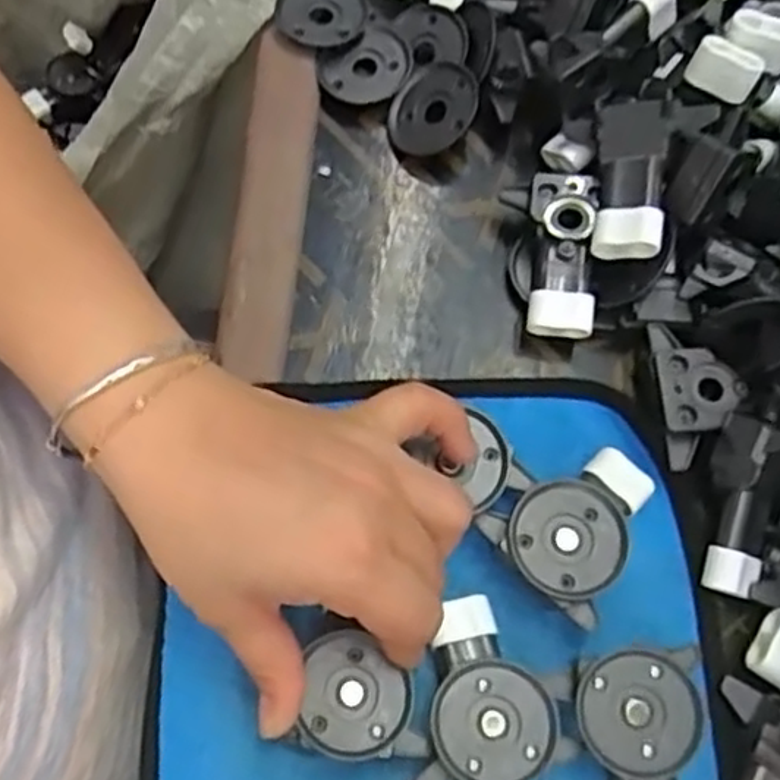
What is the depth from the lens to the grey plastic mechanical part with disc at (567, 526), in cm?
34.0
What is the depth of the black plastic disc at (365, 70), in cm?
40.1
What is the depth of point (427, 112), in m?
0.393
